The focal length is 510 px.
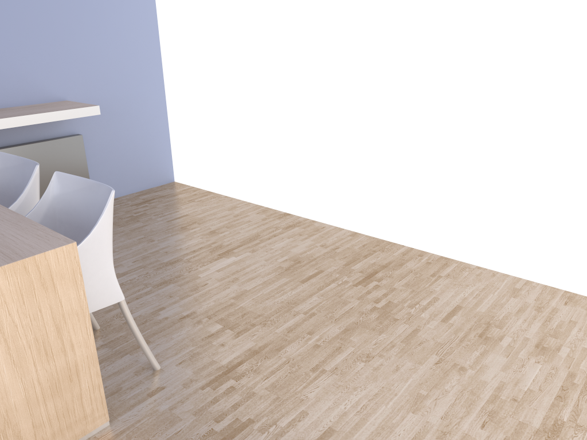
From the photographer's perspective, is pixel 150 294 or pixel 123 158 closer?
pixel 150 294

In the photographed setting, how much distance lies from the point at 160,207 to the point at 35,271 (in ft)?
8.43

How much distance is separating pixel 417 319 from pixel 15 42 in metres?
3.16

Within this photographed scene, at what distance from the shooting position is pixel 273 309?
255 centimetres

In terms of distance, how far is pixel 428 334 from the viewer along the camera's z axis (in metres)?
2.33

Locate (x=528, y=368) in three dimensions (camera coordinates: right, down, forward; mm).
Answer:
(963, 608, 2086)

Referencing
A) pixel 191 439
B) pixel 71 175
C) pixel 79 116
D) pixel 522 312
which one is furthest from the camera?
pixel 79 116

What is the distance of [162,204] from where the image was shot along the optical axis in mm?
4114

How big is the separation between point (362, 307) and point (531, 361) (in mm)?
795

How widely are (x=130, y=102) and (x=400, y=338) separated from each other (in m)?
3.03

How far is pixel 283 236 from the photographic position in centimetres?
343

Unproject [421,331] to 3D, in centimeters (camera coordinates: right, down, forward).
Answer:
(59, 52, 235)

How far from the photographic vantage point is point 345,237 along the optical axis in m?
3.40

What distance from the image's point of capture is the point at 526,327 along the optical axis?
2359 millimetres

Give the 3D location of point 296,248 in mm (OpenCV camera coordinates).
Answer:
(20, 181, 3251)

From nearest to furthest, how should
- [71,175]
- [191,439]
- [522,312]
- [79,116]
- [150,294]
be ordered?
[191,439]
[71,175]
[522,312]
[150,294]
[79,116]

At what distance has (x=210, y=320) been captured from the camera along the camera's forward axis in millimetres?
2469

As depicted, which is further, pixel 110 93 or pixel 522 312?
pixel 110 93

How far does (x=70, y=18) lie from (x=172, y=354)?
2745 millimetres

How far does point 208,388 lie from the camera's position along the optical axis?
2007 millimetres

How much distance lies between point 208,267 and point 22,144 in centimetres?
170

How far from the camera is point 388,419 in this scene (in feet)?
6.00
